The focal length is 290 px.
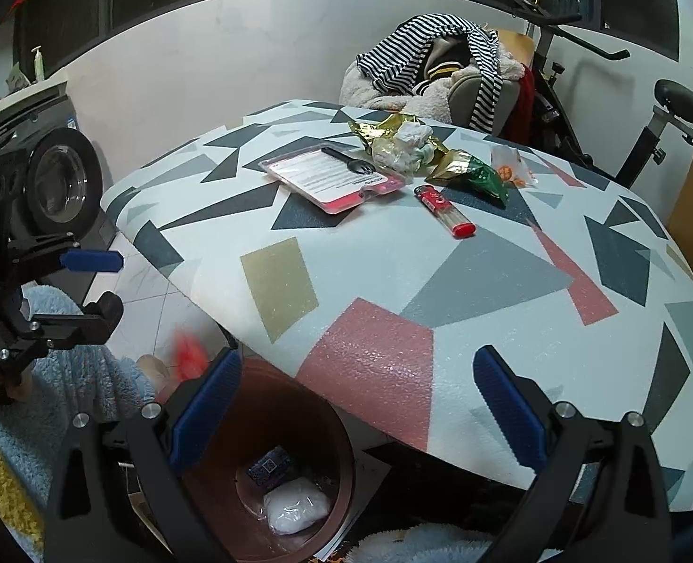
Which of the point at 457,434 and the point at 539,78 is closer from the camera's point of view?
the point at 457,434

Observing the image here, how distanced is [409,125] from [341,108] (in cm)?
38.7

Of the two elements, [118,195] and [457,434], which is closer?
[457,434]

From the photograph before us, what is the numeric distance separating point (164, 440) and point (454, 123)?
32.51 inches

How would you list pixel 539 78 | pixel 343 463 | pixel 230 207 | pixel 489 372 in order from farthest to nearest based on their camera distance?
1. pixel 539 78
2. pixel 230 207
3. pixel 343 463
4. pixel 489 372

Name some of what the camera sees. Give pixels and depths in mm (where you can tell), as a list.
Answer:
- pink blister pack (330, 175): 305 mm
- black plastic fork (347, 159): 333 mm
- red lighter (446, 211): 258 mm
- exercise bike (653, 126)
- washing machine (62, 180)
- patterned table (453, 298): 191 mm

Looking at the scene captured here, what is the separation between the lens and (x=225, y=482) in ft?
1.29

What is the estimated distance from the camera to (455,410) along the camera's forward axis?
0.14m

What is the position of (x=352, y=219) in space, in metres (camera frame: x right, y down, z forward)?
(0.005, -0.058, 0.264)

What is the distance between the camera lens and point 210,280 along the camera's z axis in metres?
0.22

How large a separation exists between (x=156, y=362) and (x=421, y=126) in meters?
0.81

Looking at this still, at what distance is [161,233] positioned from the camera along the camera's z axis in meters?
0.27

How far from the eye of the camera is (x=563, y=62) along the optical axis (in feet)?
2.50

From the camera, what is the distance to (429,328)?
175 mm

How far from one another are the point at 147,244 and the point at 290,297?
0.20 meters

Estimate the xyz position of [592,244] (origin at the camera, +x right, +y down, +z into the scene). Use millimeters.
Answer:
(266, -37, 229)

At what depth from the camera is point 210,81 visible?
2.940 ft

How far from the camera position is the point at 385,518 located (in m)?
0.37
